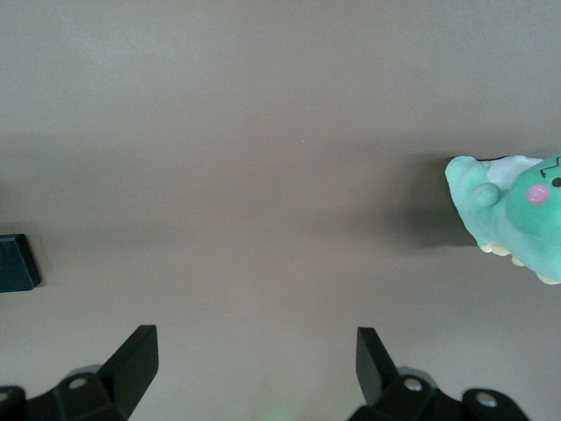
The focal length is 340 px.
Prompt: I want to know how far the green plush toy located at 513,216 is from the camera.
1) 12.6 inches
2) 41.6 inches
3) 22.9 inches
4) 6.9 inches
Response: 1

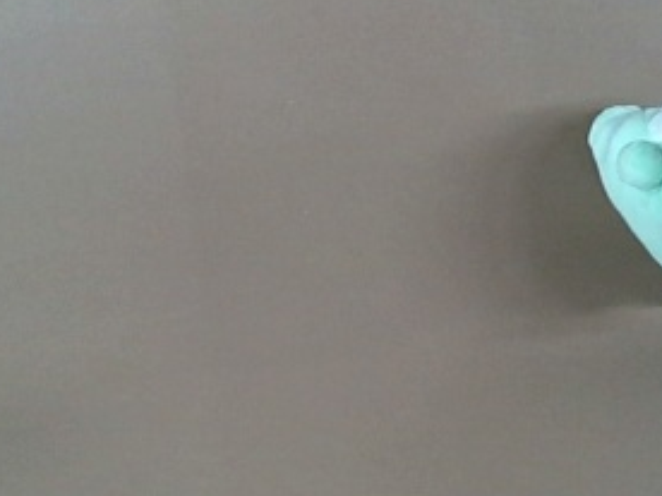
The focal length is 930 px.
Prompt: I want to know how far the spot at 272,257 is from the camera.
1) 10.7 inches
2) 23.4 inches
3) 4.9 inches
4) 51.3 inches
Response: 2

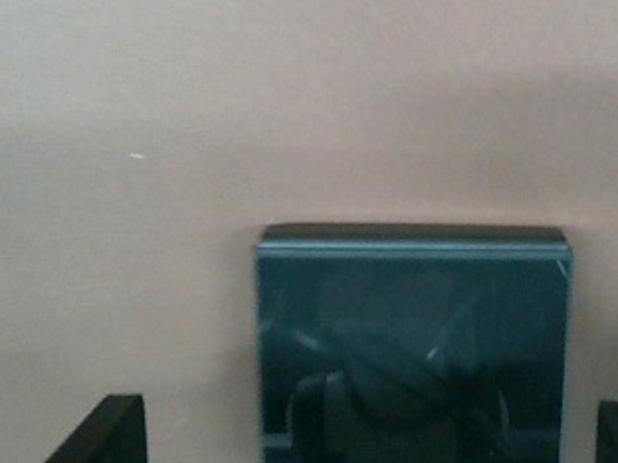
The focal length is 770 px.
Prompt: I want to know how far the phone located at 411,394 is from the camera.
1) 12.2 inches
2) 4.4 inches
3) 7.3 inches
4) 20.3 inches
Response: 3

